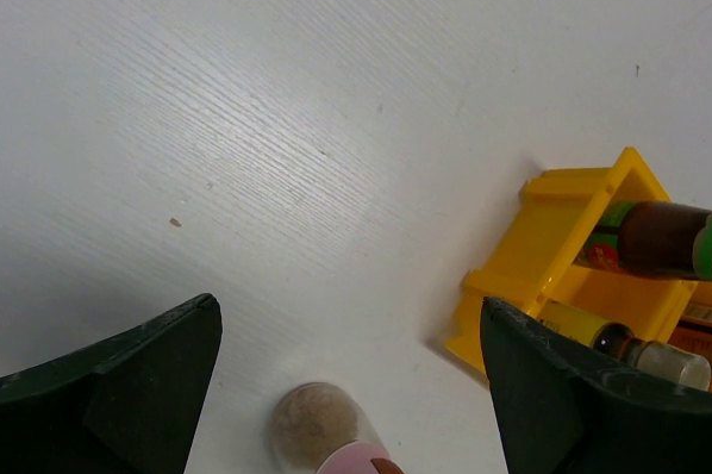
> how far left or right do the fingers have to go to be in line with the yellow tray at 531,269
right: 116 millimeters
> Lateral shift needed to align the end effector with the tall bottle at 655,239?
right: 182 millimeters
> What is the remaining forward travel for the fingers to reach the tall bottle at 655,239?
106 millimeters
